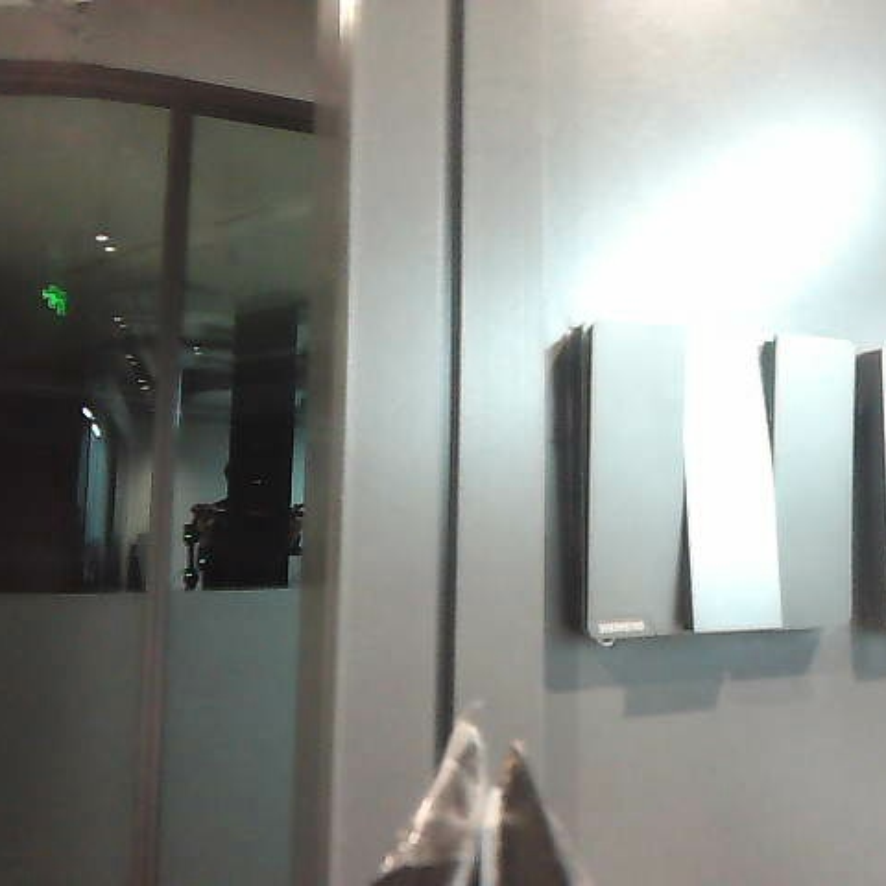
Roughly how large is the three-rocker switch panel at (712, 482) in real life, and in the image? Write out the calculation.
True size ≈ 8.5 cm
Opposite edges: (712, 331), (712, 632)
Size in the image = 632 - 331 = 301 px
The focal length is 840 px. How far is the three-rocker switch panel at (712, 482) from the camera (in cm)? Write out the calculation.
Distance = focal length × true size / size in the image = 840 × 8.5 / 301 = 23.7 cm
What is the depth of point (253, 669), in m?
2.308
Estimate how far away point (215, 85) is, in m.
2.055
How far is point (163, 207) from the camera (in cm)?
235.0
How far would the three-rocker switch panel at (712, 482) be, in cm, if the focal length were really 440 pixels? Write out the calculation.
Distance = focal length × true size / size in the image = 440 × 8.5 / 301 = 12.4 cm
